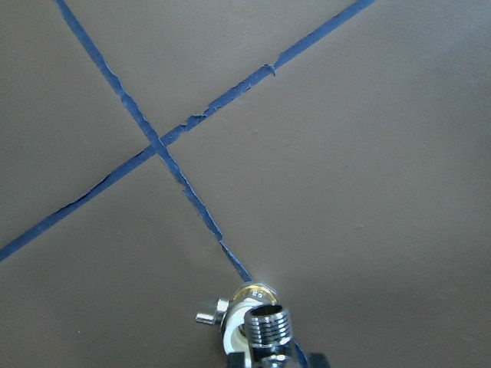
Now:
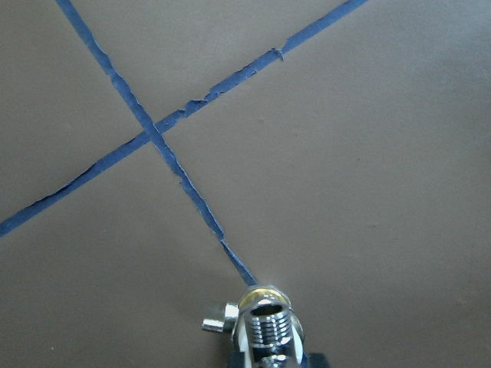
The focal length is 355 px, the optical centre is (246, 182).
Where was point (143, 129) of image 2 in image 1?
[149, 143]
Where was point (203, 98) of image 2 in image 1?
[202, 113]
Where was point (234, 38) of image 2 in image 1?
[230, 56]
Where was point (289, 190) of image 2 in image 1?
[281, 196]
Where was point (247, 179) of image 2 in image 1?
[243, 187]
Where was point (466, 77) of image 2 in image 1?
[453, 84]
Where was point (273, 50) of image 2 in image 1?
[266, 66]
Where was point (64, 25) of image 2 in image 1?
[79, 51]
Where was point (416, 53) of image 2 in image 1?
[404, 63]
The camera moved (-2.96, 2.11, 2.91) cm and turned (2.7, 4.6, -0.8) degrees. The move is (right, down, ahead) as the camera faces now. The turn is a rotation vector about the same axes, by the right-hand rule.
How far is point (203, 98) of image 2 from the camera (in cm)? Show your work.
Match in image 1: (202, 113)
Lens distortion: small
Without the rotation = (202, 113) rotated by (-2.7, -4.6, 0.8) degrees = (174, 129)
Disparity in y = 129 − 98 = 31 px
Pixels from centre = 129 − 182 = -53 px
Depth = (focal length × move down − pixels from centre × move ahead) / disparity = (355 × 2.11 − (-53) × 2.91) / 31 = (749.05 − (-154.23)) / 31 = 903.28 / 31 = 29.1 cm
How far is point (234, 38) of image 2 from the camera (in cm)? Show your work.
Match in image 1: (230, 56)
Lens distortion: small
Without the rotation = (230, 56) rotated by (-2.7, -4.6, 0.8) degrees = (203, 73)
Disparity in y = 73 − 38 = 35 px
Pixels from centre = 73 − 182 = -109 px
Depth = (focal length × move down − pixels from centre × move ahead) / disparity = (355 × 2.11 − (-109) × 2.91) / 35 = (749.05 − (-317.19)) / 35 = 1066.24 / 35 = 30.5 cm
